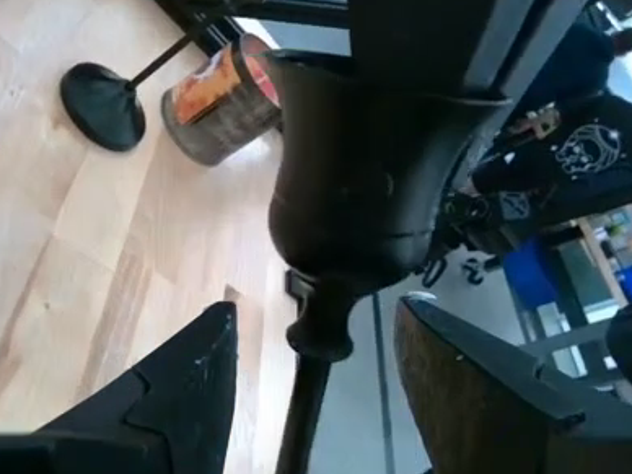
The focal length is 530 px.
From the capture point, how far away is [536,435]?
0.06 metres

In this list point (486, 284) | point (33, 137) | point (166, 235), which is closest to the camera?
point (33, 137)

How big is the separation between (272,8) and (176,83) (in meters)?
0.13

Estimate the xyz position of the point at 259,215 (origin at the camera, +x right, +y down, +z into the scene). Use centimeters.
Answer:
(-5.4, -2.0, 49.4)

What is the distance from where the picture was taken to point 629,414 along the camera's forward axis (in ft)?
0.21

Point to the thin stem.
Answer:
(308, 401)

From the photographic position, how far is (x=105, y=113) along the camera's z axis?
1.152ft

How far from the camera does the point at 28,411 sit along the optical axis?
23.9 cm

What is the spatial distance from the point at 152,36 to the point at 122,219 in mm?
207

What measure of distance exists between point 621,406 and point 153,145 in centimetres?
38.2

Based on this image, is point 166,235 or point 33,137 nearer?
point 33,137

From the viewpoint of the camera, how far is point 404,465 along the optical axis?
2427mm

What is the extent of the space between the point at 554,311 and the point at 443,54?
169.82 inches

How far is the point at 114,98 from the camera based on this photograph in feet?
1.18

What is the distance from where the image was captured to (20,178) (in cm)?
28.4

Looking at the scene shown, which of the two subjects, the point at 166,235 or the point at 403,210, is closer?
the point at 403,210

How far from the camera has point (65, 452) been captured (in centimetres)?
3.5

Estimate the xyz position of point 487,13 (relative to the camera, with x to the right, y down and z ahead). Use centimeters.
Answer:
(2.2, -2.9, 7.1)
